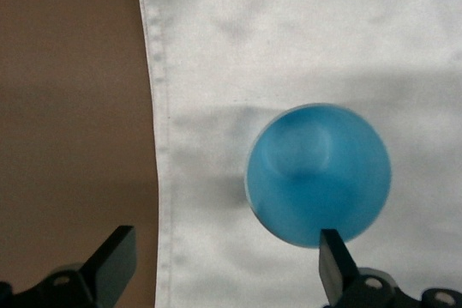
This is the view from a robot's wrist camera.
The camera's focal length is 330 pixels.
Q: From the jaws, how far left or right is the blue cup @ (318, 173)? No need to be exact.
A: Right: 6 cm
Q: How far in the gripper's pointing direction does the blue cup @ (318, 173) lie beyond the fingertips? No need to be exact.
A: 9 cm
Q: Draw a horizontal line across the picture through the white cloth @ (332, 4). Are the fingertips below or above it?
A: Below
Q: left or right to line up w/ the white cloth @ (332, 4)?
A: Right
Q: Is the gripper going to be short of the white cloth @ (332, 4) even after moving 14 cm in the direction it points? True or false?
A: False
